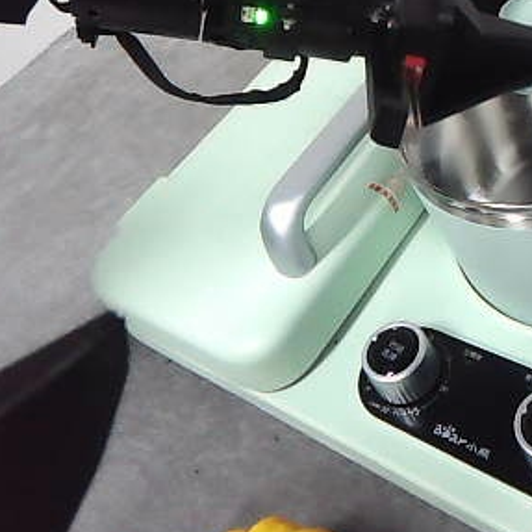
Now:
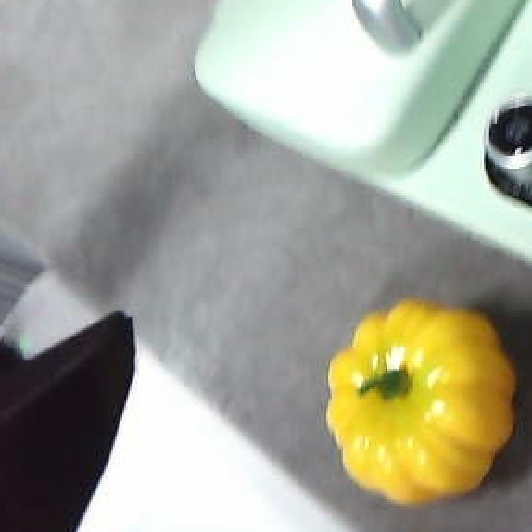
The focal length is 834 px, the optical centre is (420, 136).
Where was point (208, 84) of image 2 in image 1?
[103, 289]
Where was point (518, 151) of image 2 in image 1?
[389, 373]
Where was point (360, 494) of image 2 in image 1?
out of view
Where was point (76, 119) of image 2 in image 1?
out of view
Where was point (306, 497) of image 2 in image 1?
out of view
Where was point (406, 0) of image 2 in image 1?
[308, 230]
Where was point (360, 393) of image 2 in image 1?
out of view
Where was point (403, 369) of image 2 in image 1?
out of view
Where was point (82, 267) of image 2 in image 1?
out of view
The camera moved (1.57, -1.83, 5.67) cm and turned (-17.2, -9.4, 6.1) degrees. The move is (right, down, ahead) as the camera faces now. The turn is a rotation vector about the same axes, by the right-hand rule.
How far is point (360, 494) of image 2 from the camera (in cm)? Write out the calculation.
Same point in image 1: out of view, so can't triangulate
Depth by eye: about 38.9 cm
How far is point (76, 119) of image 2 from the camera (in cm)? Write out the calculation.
Same point in image 1: out of view, so can't triangulate
Depth by eye: about 65.9 cm
